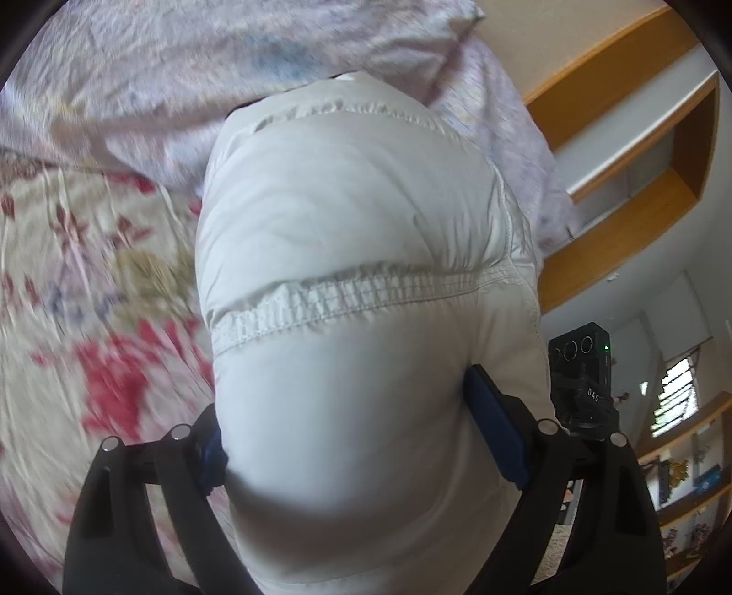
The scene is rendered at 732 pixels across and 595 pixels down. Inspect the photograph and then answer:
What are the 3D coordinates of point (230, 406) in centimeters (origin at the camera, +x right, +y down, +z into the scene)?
(-4.3, 3.5, 7.8)

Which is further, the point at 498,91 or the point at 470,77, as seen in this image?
the point at 498,91

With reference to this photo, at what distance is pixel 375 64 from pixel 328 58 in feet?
0.142

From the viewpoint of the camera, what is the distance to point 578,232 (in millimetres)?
1281

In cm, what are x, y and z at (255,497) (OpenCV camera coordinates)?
(-3.5, 6.4, 6.9)

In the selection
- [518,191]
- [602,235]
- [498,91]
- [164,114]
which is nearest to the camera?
[164,114]

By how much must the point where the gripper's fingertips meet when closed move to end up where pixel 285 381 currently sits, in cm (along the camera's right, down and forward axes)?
(-2.2, -1.2, -5.6)

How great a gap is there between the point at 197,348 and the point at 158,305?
4.1cm

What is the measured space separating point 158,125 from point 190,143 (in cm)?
3.5

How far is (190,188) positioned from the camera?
19.5cm

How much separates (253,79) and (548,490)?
0.277m

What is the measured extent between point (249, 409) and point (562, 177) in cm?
77.5

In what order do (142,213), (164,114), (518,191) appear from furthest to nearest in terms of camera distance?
(518,191) → (142,213) → (164,114)

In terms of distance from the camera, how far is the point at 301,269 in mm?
78

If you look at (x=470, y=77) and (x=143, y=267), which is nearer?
(x=143, y=267)

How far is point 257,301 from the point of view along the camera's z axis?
78mm

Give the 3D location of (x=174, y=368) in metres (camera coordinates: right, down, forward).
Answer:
(-0.118, 0.044, 0.141)

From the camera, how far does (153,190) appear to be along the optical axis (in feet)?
0.579

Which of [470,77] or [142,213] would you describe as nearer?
[142,213]

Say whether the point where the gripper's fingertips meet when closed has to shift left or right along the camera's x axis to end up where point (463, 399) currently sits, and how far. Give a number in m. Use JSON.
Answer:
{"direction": "right", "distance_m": 0.042}

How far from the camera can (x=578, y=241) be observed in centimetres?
127.7

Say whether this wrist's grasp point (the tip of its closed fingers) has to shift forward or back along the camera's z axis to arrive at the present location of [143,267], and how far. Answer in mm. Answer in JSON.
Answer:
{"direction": "forward", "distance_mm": 21}

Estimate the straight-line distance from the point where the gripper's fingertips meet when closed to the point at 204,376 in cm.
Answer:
10.5

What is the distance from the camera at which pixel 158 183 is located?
178mm

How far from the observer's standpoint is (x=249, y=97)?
0.516ft

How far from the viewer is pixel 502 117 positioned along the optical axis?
0.289 m

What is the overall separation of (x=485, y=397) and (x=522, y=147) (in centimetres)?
39.4
